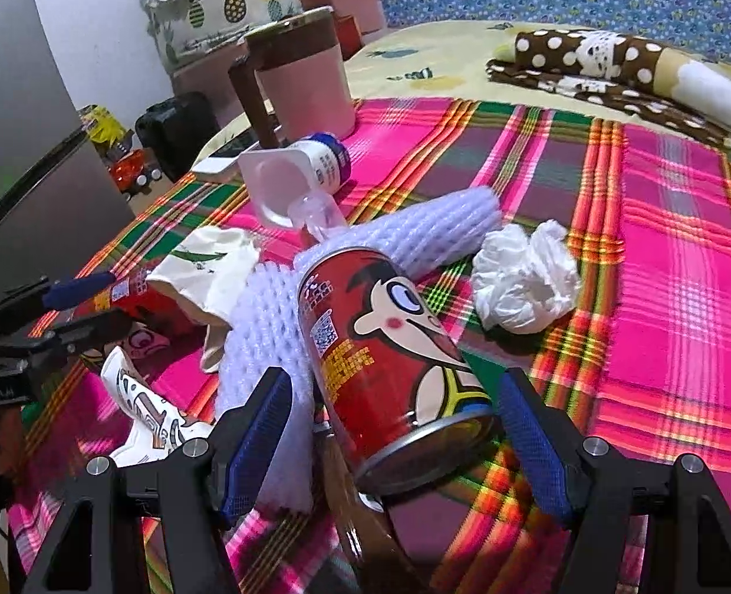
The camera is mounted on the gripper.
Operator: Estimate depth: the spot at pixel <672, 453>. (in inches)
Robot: Depth: 3.7 in.
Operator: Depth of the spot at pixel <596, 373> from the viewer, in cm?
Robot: Around 12.8 cm.
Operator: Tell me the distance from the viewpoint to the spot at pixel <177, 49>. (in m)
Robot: 0.846 m.
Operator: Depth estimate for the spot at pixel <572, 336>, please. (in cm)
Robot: I'd say 14.3 cm.
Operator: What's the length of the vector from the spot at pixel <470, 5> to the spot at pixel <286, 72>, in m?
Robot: Roughly 1.163 m in a straight line.
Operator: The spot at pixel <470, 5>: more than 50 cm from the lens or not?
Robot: yes
